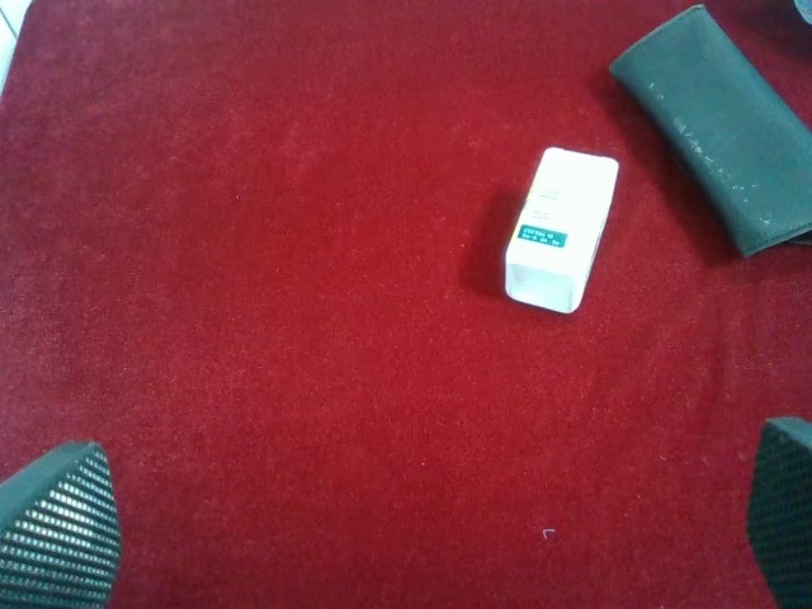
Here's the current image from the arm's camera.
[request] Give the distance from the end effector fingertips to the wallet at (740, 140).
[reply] roughly 379 mm
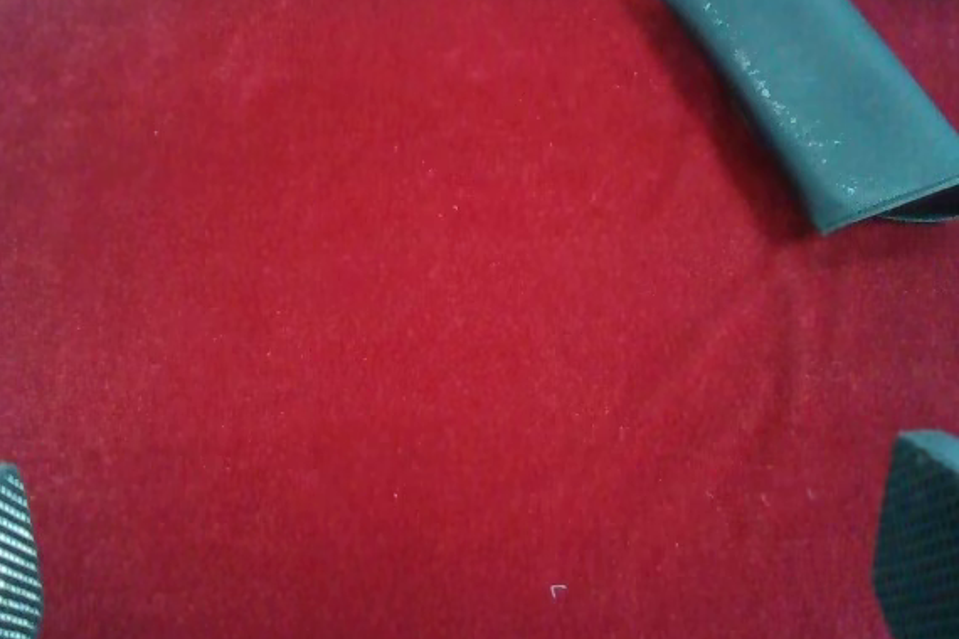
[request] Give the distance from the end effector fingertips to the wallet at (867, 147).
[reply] roughly 356 mm
